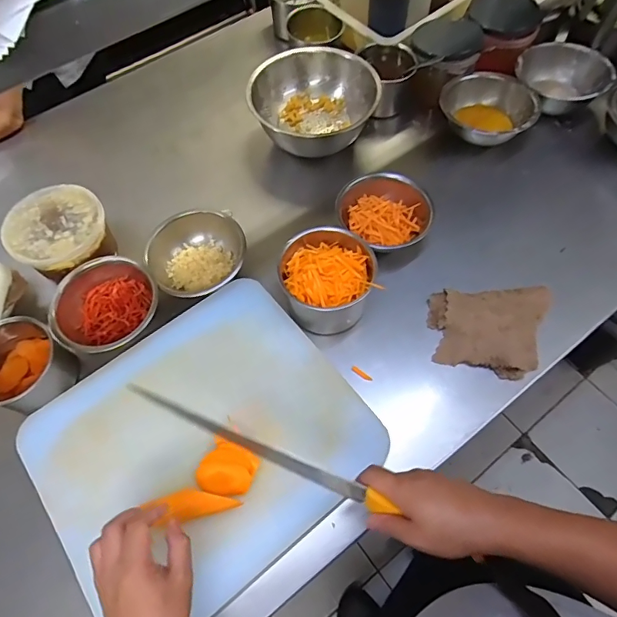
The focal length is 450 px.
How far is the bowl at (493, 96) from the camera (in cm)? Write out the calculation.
Opposite edges: (439, 106), (540, 106)
Physical size ≈ 19.0 cm
Size in pixels = 540 - 439 = 101 px
Distance = focal length · physical size / size in pixels = 450 · 19.0 / 101 = 84.7 cm
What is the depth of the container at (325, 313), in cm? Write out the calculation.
Opposite edges: (327, 226), (327, 335)
Physical size ≈ 16.2 cm
Size in pixels = 335 - 226 = 109 px
Distance = focal length · physical size / size in pixels = 450 · 16.2 / 109 = 66.9 cm
